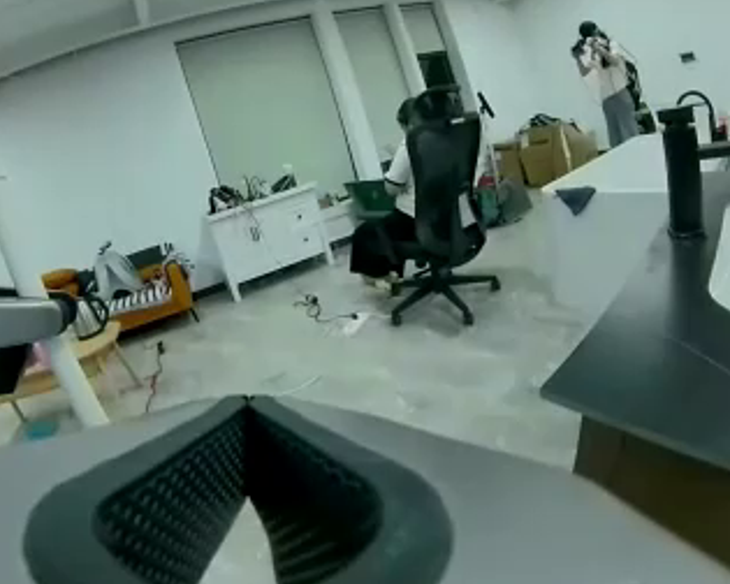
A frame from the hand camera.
which one closer to camera, the spot at pixel (96, 89) or the spot at pixel (381, 355)?
Answer: the spot at pixel (381, 355)
which one closer to camera, the spot at pixel (429, 246) or the spot at pixel (212, 260)?
Answer: the spot at pixel (429, 246)
which one closer to camera, the spot at pixel (165, 126) or the spot at pixel (174, 365)?
Answer: the spot at pixel (174, 365)
how far is the spot at pixel (381, 355) from the spot at pixel (174, 365) in real life
Answer: 4.2 feet
Checking: how far is the spot at pixel (84, 239) from my camera right now?
Answer: 8.1 feet
What's the 3D distance the spot at pixel (96, 89) to the spot at pixel (165, 126)?
Answer: 2.6 feet
